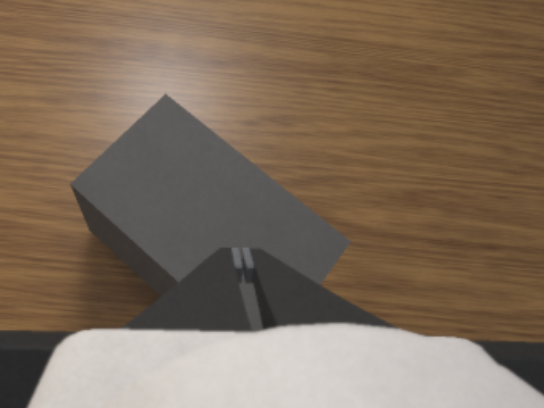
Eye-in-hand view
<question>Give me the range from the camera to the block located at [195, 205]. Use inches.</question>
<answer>Approx. 8.7 in</answer>
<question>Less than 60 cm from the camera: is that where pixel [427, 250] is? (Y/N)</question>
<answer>Y</answer>
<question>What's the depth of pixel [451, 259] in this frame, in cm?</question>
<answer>Approx. 32.7 cm</answer>
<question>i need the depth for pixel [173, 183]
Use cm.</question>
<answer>Approx. 22.1 cm</answer>
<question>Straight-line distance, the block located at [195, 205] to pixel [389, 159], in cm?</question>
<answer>Approx. 16.6 cm</answer>
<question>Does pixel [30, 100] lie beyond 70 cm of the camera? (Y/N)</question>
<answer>N</answer>
